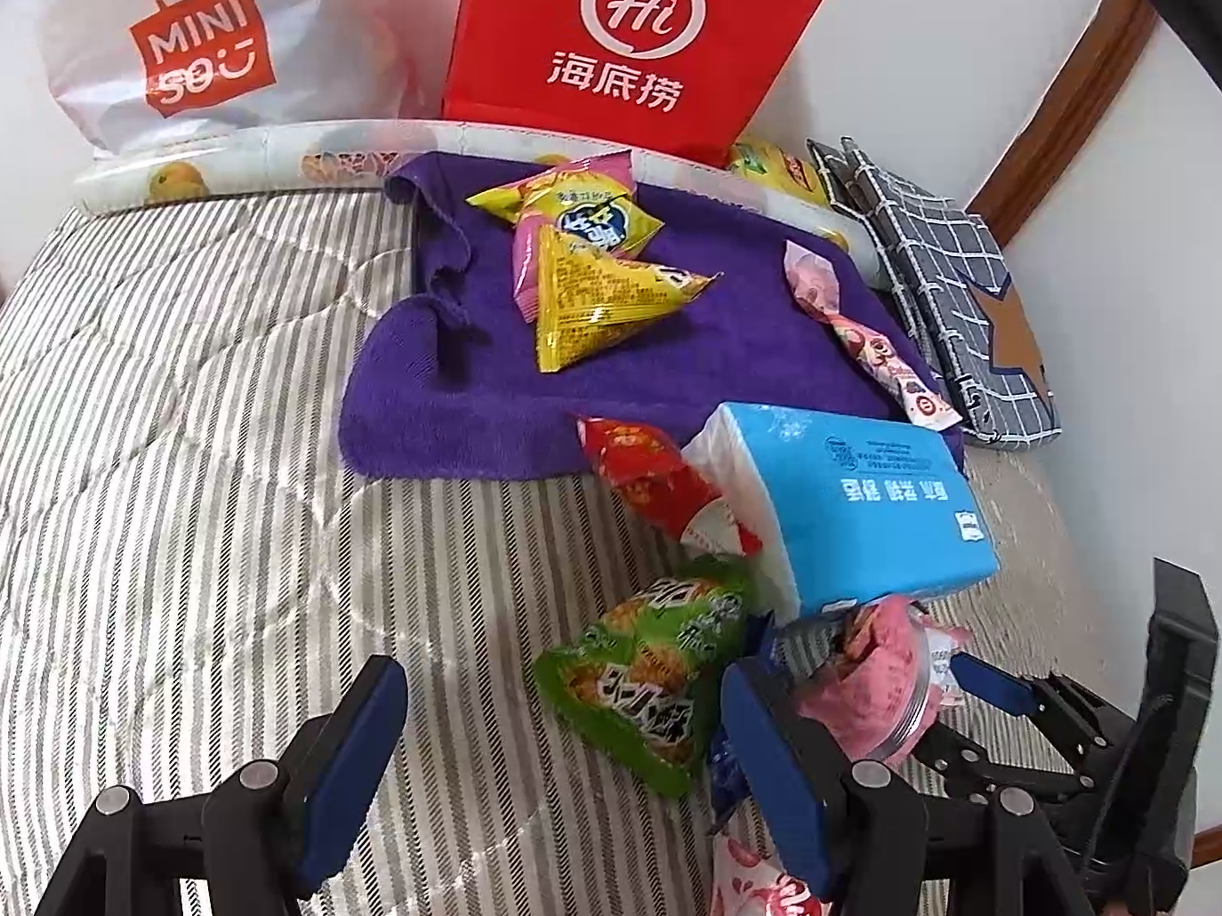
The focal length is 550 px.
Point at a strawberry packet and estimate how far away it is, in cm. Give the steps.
Location: (640, 462)
Endpoints: (638, 513), (688, 464)
Size in pixels = √((688 − 638)² + (513 − 464)²) = 70 px
True size ≈ 2.3 cm
Depth = focal length × true size / size in pixels = 550 × 2.3 / 70 = 18.1 cm
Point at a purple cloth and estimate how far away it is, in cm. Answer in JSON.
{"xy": [496, 421], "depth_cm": 19.3}
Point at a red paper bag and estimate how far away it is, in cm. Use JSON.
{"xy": [625, 60], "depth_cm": 27.4}
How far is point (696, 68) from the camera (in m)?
0.279
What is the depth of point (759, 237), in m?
0.350
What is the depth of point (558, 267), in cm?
23.2
